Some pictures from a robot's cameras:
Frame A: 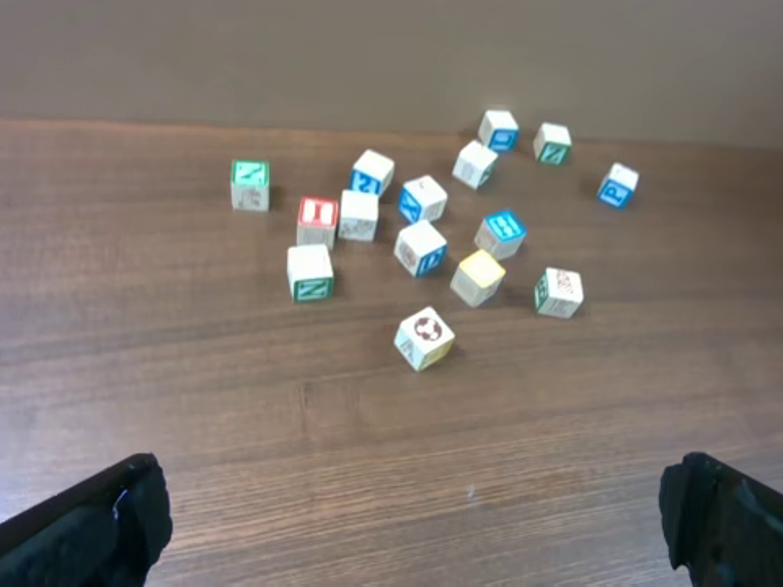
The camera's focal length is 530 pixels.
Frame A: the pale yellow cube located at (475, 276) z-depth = 0.427 meters
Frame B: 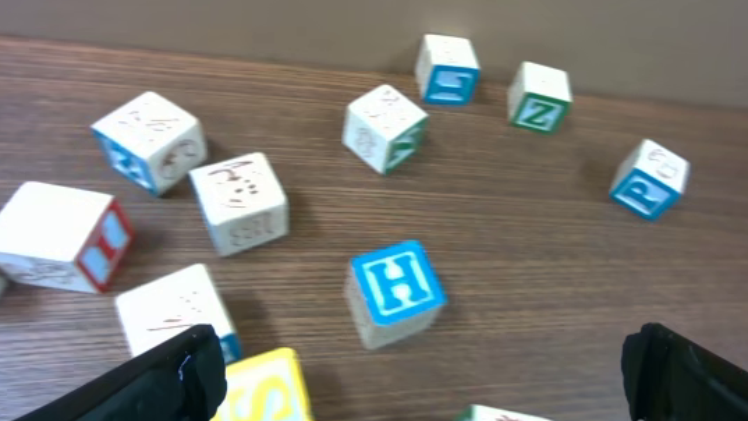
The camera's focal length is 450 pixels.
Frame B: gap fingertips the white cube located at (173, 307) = 0.105 meters
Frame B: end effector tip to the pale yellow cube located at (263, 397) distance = 0.078 meters
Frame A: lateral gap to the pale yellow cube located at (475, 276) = right by 0.042 meters
